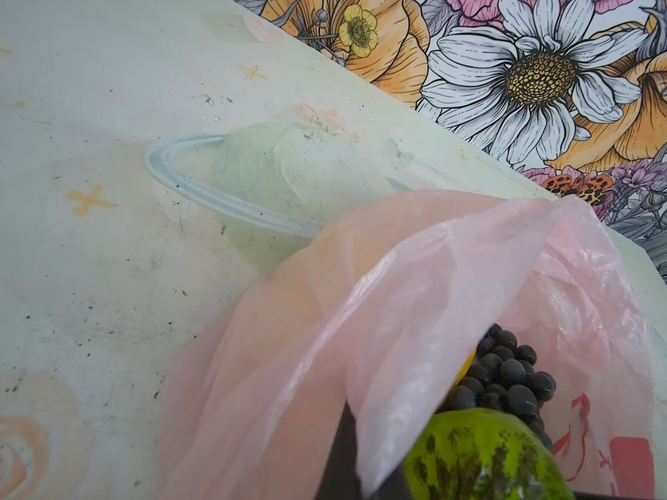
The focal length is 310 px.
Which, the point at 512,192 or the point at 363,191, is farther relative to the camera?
the point at 512,192

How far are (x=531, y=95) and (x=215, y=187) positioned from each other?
0.506 m

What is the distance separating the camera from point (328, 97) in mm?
392

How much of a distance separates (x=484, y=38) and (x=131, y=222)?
0.488 m

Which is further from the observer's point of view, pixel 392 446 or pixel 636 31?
pixel 636 31

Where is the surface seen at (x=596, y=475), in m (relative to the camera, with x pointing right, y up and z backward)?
(0.172, -0.138, -0.191)

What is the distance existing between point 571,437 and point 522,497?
0.163 meters

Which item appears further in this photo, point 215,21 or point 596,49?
point 596,49

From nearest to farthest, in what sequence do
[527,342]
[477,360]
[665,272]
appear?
1. [477,360]
2. [527,342]
3. [665,272]

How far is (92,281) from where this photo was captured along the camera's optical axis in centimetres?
19.2

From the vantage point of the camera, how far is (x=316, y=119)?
0.359 m

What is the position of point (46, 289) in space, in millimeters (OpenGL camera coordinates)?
(-151, -19, -182)

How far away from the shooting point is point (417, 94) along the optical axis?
1.621ft

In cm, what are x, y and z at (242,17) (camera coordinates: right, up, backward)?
(-11.3, 27.7, -39.8)

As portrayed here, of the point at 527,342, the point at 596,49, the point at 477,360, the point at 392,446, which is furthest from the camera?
the point at 596,49

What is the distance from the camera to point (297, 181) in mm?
297

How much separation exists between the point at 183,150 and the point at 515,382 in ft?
1.009

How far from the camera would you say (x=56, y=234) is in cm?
19.7

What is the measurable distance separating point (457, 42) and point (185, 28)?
1.166 ft

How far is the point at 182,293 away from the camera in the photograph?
20.8cm

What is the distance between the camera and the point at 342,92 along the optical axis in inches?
16.25

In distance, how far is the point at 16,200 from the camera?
19.7cm

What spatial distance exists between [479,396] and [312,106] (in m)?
0.326
